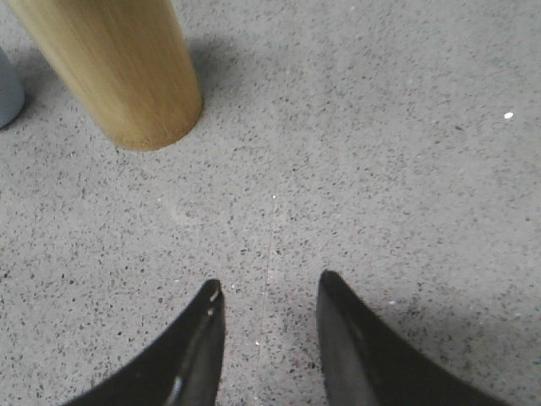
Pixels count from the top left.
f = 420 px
What's the depth of point [92, 205] in this frame?
A: 18.4 cm
B: 12.0 cm
C: 28.2 cm
D: 43.2 cm
=> C
Does the gap between the lens and point [240, 231] exceed 60 cm?
A: Yes
B: No
=> B
Compute the norm of the vector from point [207, 98] to point [403, 393].
A: 49.3 cm
B: 9.7 cm
C: 16.6 cm
D: 28.6 cm
=> D
Would you say point [364, 106] is behind point [403, 393], depth-wise, from the camera's view?
A: Yes
B: No
=> A
How far do you reckon point [92, 205] is from point [201, 46]?
A: 55.2 cm
B: 102.4 cm
C: 16.0 cm
D: 29.7 cm
=> C
Does the gap between the lens and point [207, 98] exceed 20 cm?
A: Yes
B: No
=> A
Checking: how far is point [201, 46] from my camera right now?
A: 35.0 cm
B: 76.8 cm
=> A
